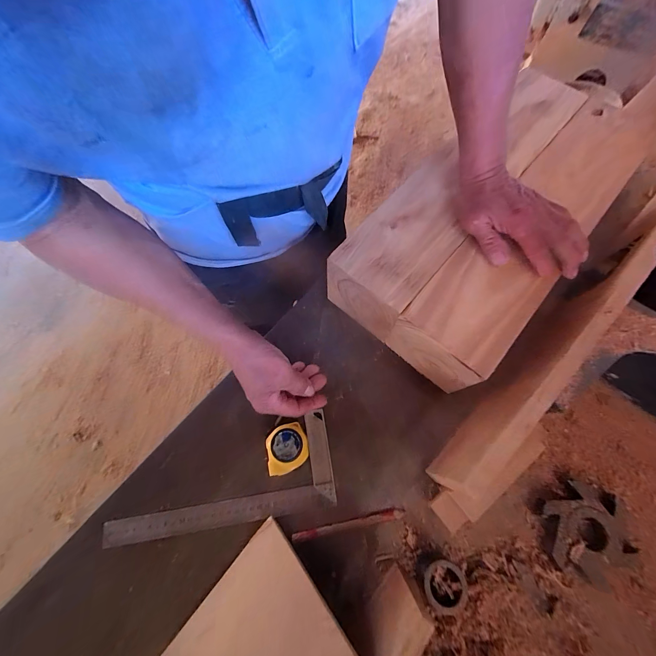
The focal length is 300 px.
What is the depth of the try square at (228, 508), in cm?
39.9
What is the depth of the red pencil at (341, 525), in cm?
37.8
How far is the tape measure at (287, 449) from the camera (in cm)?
40.1
